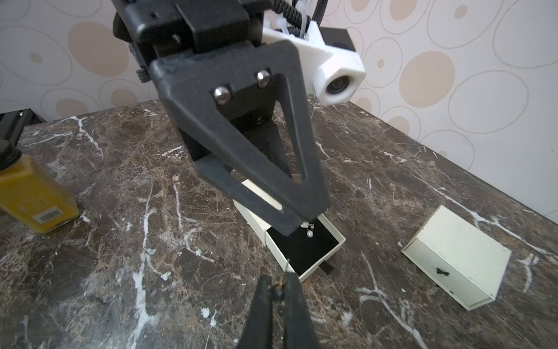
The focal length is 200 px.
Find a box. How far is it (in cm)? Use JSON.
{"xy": [462, 258], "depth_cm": 21.7}
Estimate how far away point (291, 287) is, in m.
0.083
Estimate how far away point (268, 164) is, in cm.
8.6
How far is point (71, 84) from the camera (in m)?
0.456
